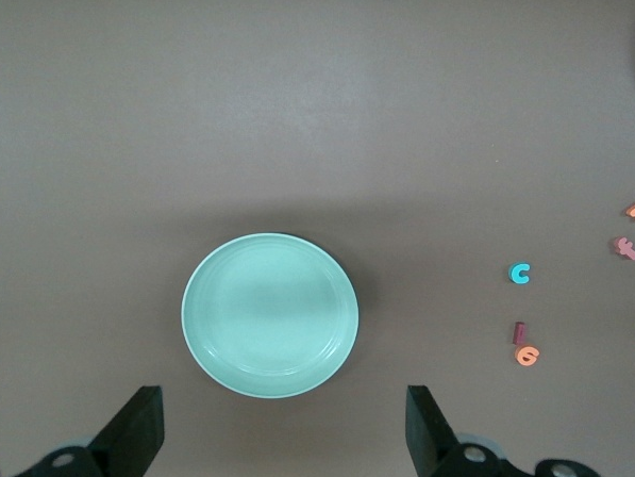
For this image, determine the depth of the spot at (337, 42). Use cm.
42.7cm or so.
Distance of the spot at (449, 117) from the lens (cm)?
Its depth is about 44.8cm.
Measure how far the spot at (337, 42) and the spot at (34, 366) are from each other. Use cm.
Just about 51.4cm.
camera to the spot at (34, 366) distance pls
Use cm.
Close to 48.8cm.
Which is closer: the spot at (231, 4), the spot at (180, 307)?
The spot at (231, 4) is in front.
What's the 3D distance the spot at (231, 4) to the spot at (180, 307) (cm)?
I'd say 33.3cm.
